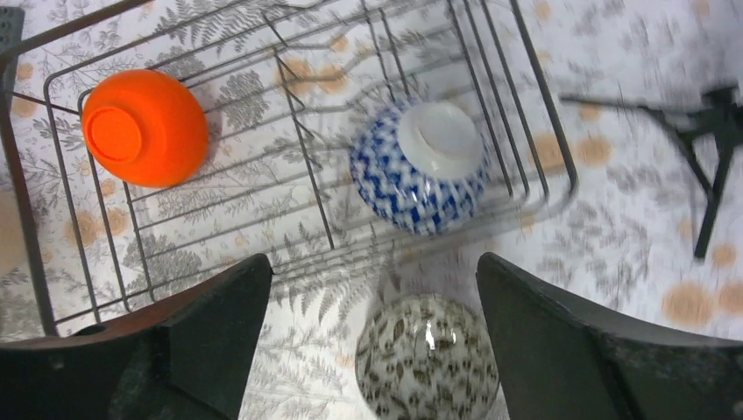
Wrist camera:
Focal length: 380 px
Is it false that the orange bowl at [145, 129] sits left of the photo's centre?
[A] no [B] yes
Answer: [A] no
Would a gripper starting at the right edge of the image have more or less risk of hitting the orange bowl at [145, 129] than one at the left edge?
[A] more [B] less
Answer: [B] less
